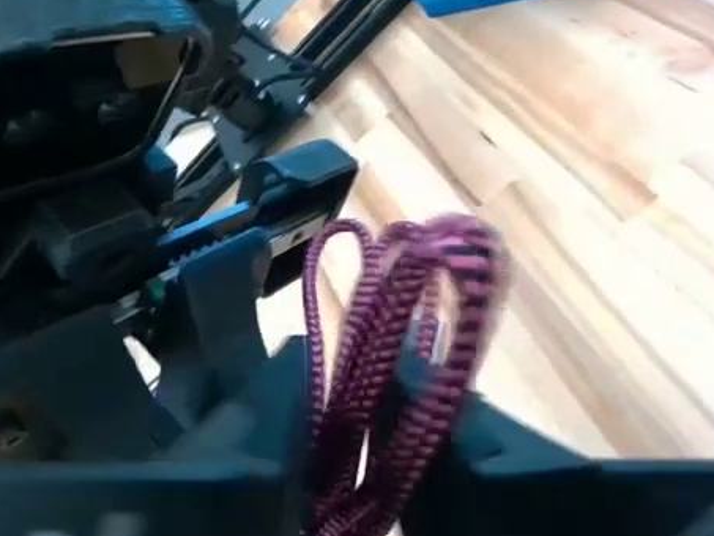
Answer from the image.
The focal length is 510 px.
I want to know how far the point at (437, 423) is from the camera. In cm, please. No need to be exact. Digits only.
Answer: 7
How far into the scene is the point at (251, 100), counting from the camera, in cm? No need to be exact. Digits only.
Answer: 57
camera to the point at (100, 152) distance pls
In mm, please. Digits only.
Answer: 112
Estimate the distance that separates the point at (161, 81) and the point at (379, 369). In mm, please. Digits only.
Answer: 77
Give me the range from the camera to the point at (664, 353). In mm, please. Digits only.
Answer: 329
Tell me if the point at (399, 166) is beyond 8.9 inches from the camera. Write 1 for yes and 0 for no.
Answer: 1
